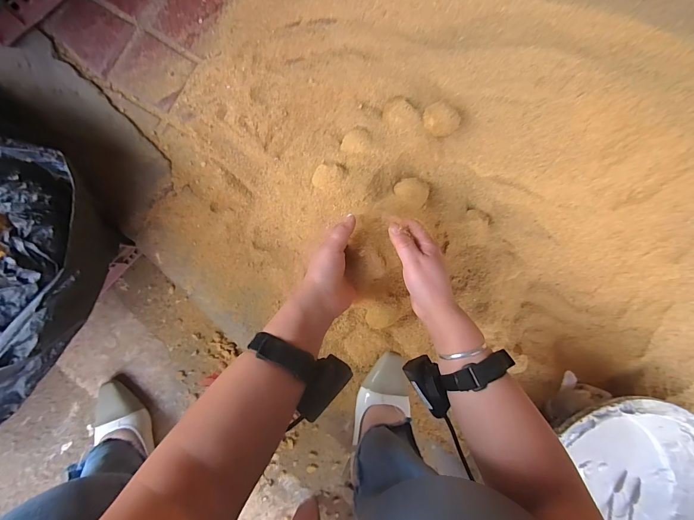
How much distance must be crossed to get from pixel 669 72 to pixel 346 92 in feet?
1.47

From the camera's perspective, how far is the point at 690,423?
52.2cm

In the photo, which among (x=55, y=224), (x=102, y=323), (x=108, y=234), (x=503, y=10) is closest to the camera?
(x=55, y=224)

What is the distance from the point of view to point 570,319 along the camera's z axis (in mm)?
614

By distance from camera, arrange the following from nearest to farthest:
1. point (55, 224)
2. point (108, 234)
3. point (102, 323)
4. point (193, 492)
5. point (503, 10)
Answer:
1. point (193, 492)
2. point (55, 224)
3. point (108, 234)
4. point (503, 10)
5. point (102, 323)

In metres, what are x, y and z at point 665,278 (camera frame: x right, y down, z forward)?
(0.547, 0.032, 0.571)

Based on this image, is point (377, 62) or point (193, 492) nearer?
point (193, 492)

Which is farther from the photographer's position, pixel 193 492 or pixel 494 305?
pixel 494 305

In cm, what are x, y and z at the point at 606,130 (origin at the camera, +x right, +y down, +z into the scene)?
(37.2, -18.6, 47.7)

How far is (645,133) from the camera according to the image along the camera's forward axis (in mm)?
464

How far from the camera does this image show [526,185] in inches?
21.56

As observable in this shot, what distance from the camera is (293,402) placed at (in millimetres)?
321

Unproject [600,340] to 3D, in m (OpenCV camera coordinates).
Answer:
(0.458, 0.146, 0.601)

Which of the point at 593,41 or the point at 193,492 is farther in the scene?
the point at 593,41

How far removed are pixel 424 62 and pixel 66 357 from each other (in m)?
0.80

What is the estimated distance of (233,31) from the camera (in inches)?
20.37

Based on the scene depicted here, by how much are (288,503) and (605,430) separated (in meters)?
0.61

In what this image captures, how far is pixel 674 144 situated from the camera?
45.7 cm

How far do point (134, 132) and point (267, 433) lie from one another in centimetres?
47.8

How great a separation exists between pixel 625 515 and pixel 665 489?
93 mm

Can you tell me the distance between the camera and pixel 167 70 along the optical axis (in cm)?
51.2

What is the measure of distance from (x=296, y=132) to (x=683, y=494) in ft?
2.98

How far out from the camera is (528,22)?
1.691 ft
